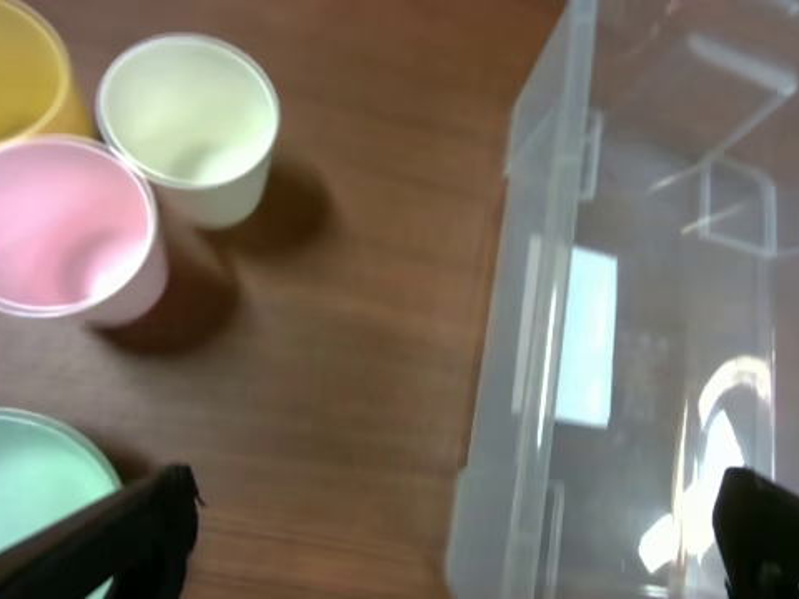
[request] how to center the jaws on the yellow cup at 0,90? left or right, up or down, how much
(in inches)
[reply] Move 9.4 in to the left and 1.9 in up to align with the yellow cup at 0,90.
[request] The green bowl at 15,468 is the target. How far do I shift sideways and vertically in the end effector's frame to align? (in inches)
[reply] Aligning the claw with the green bowl at 15,468 in the gripper's own frame takes 8.6 in to the left and 4.6 in down.
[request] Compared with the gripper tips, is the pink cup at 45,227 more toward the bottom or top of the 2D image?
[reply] The pink cup at 45,227 is nearer the top of the 2D image than the gripper tips.
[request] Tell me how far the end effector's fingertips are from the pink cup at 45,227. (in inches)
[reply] The fingertips are 11.0 in from the pink cup at 45,227.
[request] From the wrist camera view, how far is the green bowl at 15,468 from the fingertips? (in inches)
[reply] It's 11.0 in.
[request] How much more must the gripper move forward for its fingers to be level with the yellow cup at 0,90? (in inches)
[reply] The yellow cup at 0,90: 8.9 in.
